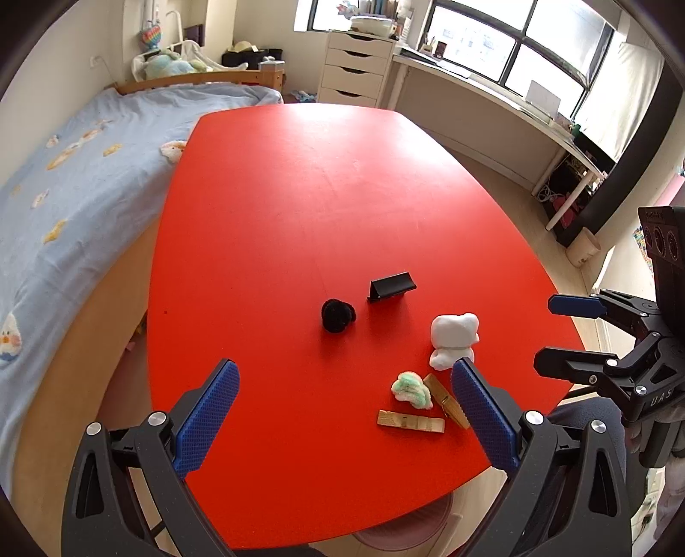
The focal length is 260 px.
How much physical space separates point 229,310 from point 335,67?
1.428 meters

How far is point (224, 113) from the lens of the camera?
1.470ft

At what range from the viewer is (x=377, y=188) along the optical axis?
351 mm

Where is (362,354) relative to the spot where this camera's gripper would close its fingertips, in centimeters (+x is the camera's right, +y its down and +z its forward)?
(1.4, 1.8, 8.6)

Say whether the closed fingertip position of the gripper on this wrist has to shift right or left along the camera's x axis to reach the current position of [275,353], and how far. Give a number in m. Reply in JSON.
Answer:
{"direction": "left", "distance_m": 0.056}

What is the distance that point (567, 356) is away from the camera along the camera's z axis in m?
0.102

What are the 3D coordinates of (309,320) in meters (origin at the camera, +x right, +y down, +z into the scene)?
(-0.031, 0.026, 0.224)

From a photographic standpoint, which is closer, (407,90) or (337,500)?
(337,500)

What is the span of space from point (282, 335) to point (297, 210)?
15.7cm

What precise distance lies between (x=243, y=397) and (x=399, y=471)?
0.435 ft

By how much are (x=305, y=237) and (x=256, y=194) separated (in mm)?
98

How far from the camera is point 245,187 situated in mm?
308

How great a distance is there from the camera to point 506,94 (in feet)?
3.899

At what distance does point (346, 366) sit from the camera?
20.8 cm

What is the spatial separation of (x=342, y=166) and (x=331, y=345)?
282mm

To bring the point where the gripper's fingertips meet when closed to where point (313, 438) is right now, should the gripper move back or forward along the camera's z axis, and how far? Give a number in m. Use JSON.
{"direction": "forward", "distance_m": 0.041}

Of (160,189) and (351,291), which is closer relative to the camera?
(351,291)

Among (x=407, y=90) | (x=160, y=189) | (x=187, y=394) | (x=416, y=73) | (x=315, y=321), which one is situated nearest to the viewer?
(x=187, y=394)

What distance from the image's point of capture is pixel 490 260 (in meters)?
0.316

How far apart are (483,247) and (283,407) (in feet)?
1.038

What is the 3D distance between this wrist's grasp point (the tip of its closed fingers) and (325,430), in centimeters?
8.5

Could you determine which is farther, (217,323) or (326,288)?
(326,288)

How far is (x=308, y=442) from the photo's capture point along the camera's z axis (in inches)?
6.66

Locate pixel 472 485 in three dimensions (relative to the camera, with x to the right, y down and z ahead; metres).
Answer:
(0.365, 0.563, 0.541)

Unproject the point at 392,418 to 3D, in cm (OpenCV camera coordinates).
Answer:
(3.6, 9.9, 18.6)

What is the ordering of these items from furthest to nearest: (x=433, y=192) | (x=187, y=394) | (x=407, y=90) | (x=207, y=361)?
1. (x=407, y=90)
2. (x=433, y=192)
3. (x=207, y=361)
4. (x=187, y=394)

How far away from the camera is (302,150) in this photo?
0.383 m
